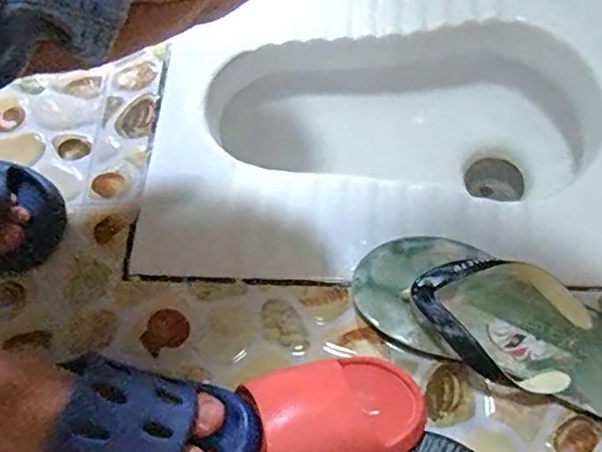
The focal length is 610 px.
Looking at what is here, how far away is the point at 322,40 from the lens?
0.698 meters

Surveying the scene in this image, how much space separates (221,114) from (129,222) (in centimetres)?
17.7

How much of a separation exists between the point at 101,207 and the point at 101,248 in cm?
4.8

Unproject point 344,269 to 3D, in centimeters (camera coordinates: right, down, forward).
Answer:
(4.0, 4.0, 55.7)

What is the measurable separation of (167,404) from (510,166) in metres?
0.554

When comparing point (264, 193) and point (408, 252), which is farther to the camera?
point (264, 193)

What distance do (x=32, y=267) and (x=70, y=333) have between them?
7.9cm

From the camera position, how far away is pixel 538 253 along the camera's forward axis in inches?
22.11

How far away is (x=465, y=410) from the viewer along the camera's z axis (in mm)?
501

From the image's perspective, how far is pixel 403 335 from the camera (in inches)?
20.53

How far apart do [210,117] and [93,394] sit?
0.354m

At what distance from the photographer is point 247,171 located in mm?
627

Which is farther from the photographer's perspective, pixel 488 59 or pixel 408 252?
pixel 488 59

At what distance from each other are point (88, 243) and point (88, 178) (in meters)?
0.078

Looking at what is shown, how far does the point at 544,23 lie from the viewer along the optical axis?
68.4cm

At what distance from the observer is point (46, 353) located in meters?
0.543

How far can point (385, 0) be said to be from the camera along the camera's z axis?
0.722 m

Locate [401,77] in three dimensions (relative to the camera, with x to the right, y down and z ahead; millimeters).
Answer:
(114, -168, 691)

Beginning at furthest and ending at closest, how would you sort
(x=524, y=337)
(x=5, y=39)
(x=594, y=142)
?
(x=594, y=142)
(x=524, y=337)
(x=5, y=39)

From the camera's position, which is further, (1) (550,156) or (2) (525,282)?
(1) (550,156)

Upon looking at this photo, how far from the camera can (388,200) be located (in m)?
0.597

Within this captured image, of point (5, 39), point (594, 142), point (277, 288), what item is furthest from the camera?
point (594, 142)

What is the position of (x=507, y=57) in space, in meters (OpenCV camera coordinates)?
(0.234, -0.190, 0.683)
